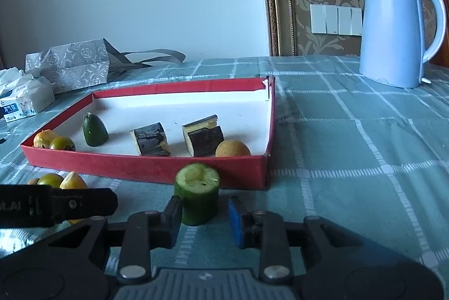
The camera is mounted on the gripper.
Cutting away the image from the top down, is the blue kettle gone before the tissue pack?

yes

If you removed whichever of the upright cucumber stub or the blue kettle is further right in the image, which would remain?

the upright cucumber stub

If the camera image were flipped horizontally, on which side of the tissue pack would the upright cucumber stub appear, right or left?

left

